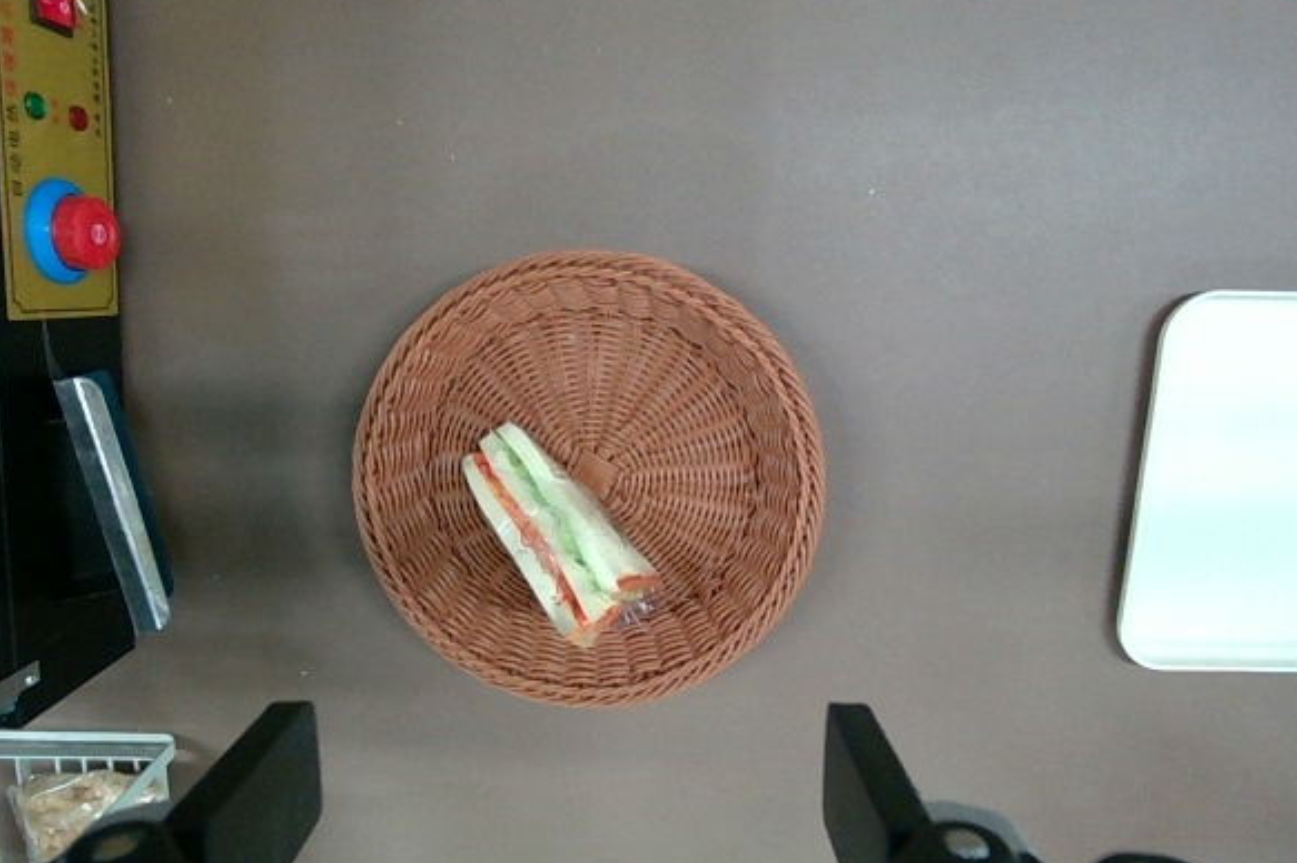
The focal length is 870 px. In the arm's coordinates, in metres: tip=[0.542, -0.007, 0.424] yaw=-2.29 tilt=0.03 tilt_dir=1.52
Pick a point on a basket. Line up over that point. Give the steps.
Basket: pixel (652, 385)
Where the gripper would land: (634, 407)
Error right in the image ≈ 0.012 m
Error up in the image ≈ 0.013 m
Image right, in the arm's axes = (cos(yaw), sin(yaw)) = (cos(-2.29), sin(-2.29)) = (-0.659, -0.752)
Image up, in the arm's axes = (-sin(yaw), cos(yaw)) = (0.752, -0.659)
Move = error right · image right + error up · image up = 0.012 · (-0.659, -0.752) + 0.013 · (0.752, -0.659) = (0.002, -0.018) m
New position = tip + move = (0.542, -0.007) + (0.002, -0.018) = (0.544, -0.025) m
Length of the move = √(0.002² + (-0.018)²) = 0.018 m
Lined up already (within 0.02 m)? 0.018 < 0.02, so yes
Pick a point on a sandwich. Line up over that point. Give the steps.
Sandwich: pixel (583, 572)
Where the gripper would land: (634, 407)
Error right in the image ≈ -0.027 m
Error up in the image ≈ -0.080 m
Image right, in the arm's axes = (cos(yaw), sin(yaw)) = (cos(-2.29), sin(-2.29)) = (-0.659, -0.752)
Image up, in the arm's axes = (-sin(yaw), cos(yaw)) = (0.752, -0.659)
Move = error right · image right + error up · image up = -0.027 · (-0.659, -0.752) + (-0.080) · (0.752, -0.659) = (-0.042, 0.073) m
New position = tip + move = (0.542, -0.007) + (-0.042, 0.073) = (0.500, 0.066) m
Length of the move = √((-0.042)² + 0.073²) = 0.084 m
Lined up already (within 0.02 m)? 0.084 ≥ 0.02, so no
